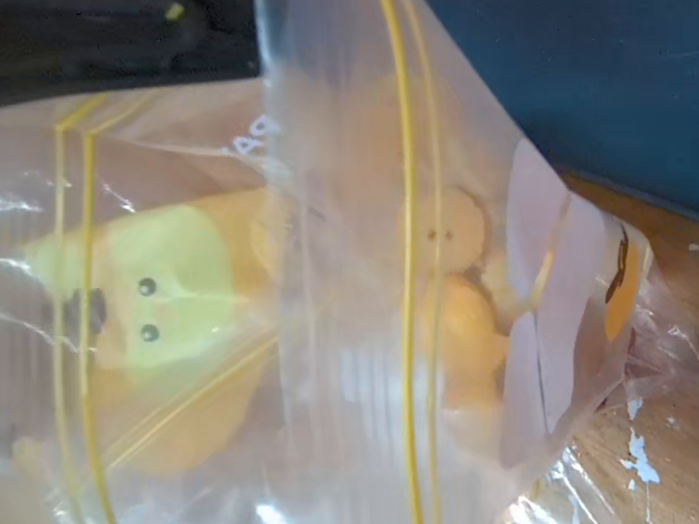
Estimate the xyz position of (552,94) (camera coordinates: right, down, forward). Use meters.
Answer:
(0.094, -0.072, 0.280)

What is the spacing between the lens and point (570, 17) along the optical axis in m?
0.287

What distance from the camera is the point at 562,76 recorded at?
281mm

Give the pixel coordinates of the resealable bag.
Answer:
(319, 381)

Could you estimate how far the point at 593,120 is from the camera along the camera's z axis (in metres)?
0.268

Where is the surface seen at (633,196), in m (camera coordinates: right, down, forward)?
(0.120, -0.026, 0.247)

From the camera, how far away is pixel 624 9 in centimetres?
27.6

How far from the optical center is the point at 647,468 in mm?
222

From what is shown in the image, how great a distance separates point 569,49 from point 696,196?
9.0 centimetres

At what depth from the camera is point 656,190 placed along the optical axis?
247 mm

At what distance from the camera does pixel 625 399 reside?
23.3cm

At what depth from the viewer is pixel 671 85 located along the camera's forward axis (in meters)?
0.256
